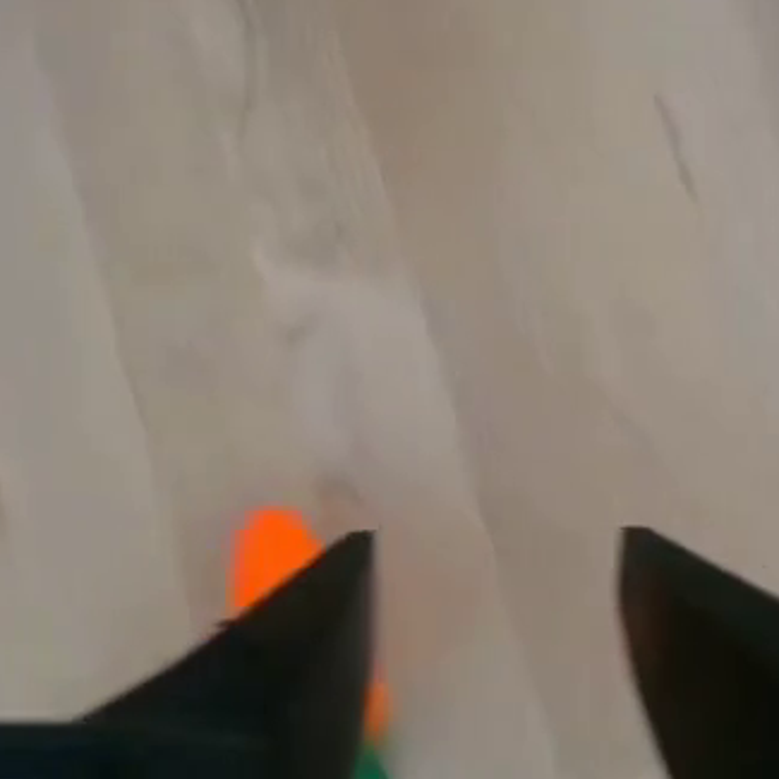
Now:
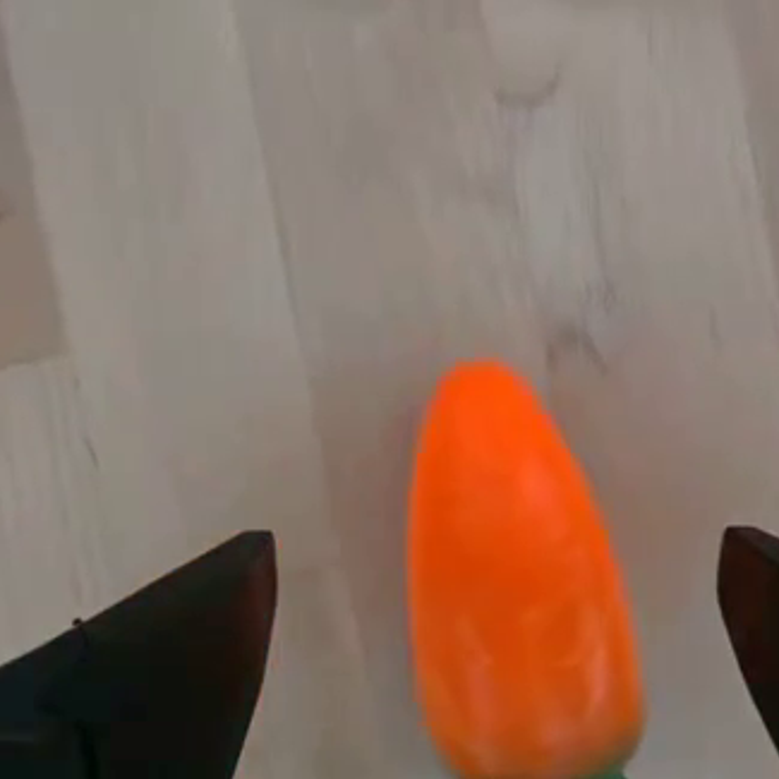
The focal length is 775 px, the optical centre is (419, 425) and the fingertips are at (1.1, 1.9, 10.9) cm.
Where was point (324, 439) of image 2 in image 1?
[182, 573]
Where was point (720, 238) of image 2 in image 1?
[423, 412]
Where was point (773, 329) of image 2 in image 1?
[462, 465]
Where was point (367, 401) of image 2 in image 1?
[210, 543]
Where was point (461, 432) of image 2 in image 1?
[257, 556]
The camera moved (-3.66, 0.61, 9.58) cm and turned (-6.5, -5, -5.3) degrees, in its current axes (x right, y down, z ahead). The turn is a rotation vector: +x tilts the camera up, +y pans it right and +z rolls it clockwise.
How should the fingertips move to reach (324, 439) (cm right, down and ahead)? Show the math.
Same point in image 1: (182, 573)
Lens distortion: small
With the camera's turn undone = (182, 573) rotated by (6.5, 5, 5.3) degrees = (249, 463)
Parallax in x = 249 - 324 = -75 px
Pixels from centre = 249 - 419 = -170 px
Depth = (focal length · move right - pixels from centre · move ahead) / parallax = (775 · (-3.66) - (-170) · 9.58) / (-75) = (-2836.5 - (-1628.6)) / (-75) = -1207.9 / (-75) = 16.1 cm
Right of the camera = (x - centre x) · depth / focal length = (324 - 419) · 16.1 / 775 = -2.0 cm
Down from the camera = (y - centre y) · depth / focal length = (439 - 425) · 16.1 / 775 = 0.3 cm
Offset = (right, down, depth) - fingertips = (-2.0, 0.3, 16.1) - (1.1, 1.9, 10.9) = (-3.1, -1.6, 5.2) cm
Between the fingers? no
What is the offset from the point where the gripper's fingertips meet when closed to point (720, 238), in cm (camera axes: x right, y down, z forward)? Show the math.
Same point in image 1: (423, 412)
Lens distortion: small
With the camera's turn undone = (423, 412) rotated by (6.5, 5, 5.3) degrees = (496, 327)
Parallax in x = 496 - 720 = -224 px
Pixels from centre = 496 - 419 = 77 px
Depth = (focal length · move right - pixels from centre · move ahead) / parallax = (775 · (-3.66) - 77 · 9.58) / (-224) = (-2836.5 - 737.66) / (-224) = -3574.16 / (-224) = 16.0 cm
Right of the camera = (x - centre x) · depth / focal length = (720 - 419) · 16.0 / 775 = 6.2 cm
Down from the camera = (y - centre y) · depth / focal length = (238 - 425) · 16.0 / 775 = -3.9 cm
Offset = (right, down, depth) - fingertips = (6.2, -3.9, 16.0) - (1.1, 1.9, 10.9) = (5.1, -5.8, 5.1) cm
Between the fingers? no
